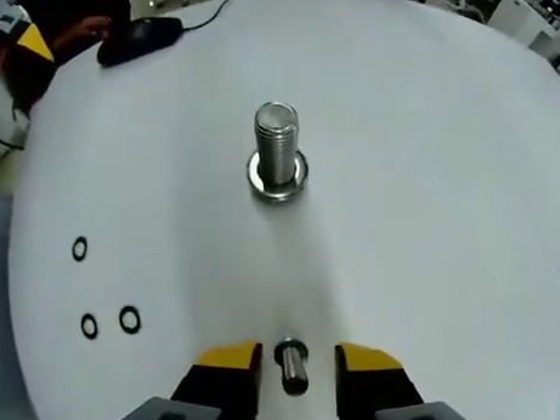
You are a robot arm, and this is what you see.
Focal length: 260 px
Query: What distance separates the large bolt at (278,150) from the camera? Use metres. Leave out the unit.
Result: 0.115
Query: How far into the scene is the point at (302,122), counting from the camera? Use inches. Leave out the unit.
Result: 7.2
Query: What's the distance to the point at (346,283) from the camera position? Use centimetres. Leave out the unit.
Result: 14.5
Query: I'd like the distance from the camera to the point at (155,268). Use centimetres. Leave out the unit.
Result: 14.7
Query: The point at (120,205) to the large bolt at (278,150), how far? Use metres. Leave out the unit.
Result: 0.126
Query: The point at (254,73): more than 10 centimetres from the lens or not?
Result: Yes
